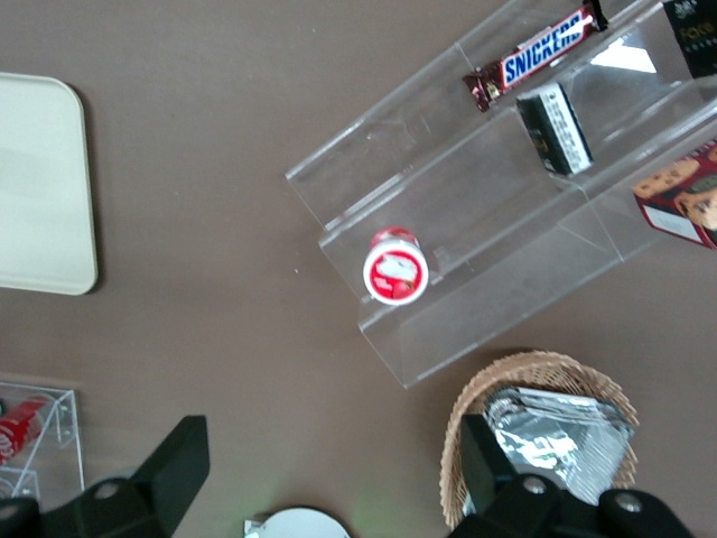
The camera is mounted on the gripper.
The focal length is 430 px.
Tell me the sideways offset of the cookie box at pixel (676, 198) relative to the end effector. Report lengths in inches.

9.1 in right

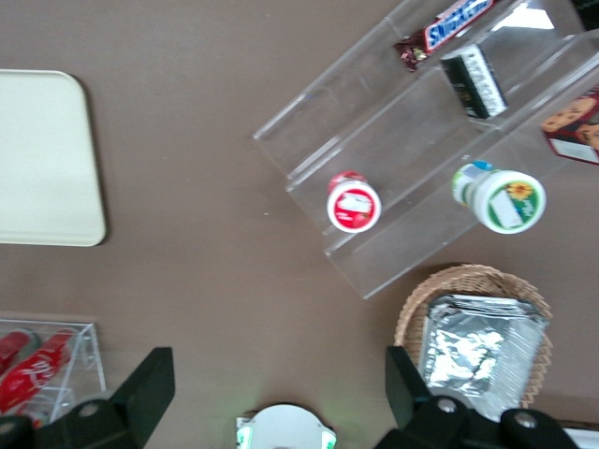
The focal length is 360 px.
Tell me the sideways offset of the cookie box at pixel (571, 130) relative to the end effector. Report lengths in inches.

9.9 in right

